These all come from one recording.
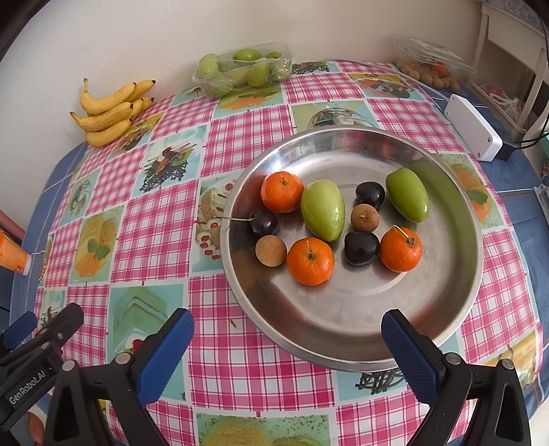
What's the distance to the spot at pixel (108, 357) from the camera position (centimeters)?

Maybe 17.1 centimeters.

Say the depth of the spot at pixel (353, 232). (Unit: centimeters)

I'd estimate 17.6 centimeters.

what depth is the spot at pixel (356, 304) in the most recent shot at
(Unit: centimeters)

Depth: 16.7 centimeters.

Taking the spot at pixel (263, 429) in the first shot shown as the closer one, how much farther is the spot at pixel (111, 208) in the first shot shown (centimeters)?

The gap is 16.1 centimeters.

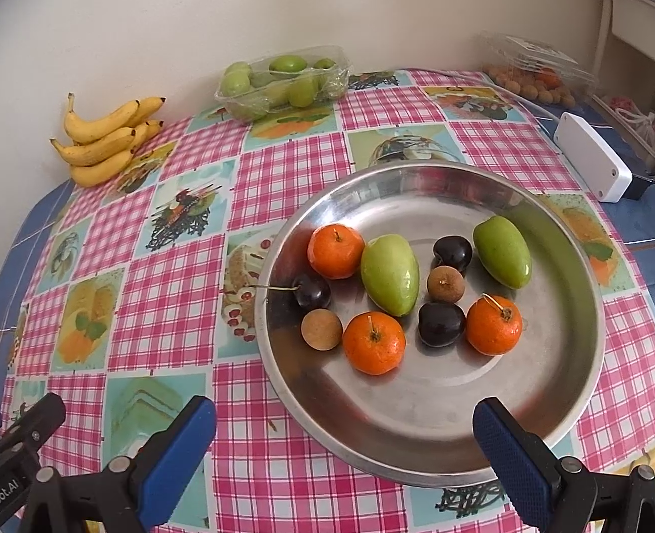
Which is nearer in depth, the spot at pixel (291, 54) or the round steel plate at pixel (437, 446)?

The round steel plate at pixel (437, 446) is in front.

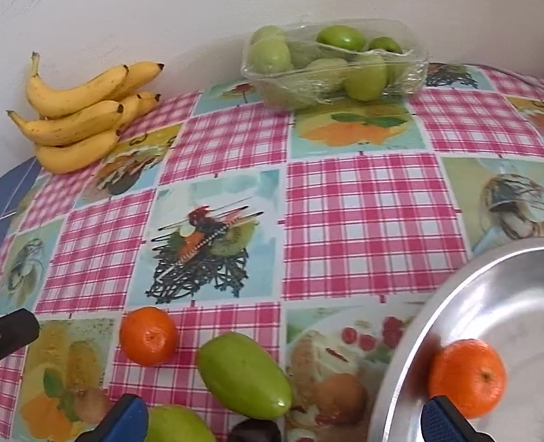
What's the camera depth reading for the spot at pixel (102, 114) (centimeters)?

I'd say 34.4 centimeters.

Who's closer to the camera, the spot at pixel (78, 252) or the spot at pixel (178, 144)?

The spot at pixel (78, 252) sits closer.

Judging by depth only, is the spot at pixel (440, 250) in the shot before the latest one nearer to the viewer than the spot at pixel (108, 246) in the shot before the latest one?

yes

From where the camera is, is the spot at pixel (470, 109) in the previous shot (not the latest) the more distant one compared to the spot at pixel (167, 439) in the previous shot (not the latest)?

yes

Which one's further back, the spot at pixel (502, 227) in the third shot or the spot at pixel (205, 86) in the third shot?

My answer is the spot at pixel (205, 86) in the third shot.

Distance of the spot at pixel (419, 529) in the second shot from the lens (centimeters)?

That's 12.2 centimeters.

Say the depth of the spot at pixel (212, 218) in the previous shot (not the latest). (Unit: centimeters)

Roughly 29.6 centimeters.

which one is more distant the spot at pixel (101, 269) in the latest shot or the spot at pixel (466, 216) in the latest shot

the spot at pixel (101, 269) in the latest shot

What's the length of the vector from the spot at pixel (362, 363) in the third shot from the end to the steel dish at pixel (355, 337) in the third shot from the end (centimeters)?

Just about 3.5 centimeters.

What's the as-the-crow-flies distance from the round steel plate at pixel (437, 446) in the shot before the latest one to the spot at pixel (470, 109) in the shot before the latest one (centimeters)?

The distance is about 37.9 centimeters.

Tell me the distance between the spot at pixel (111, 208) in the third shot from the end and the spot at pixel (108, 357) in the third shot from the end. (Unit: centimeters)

About 21.6 centimeters.

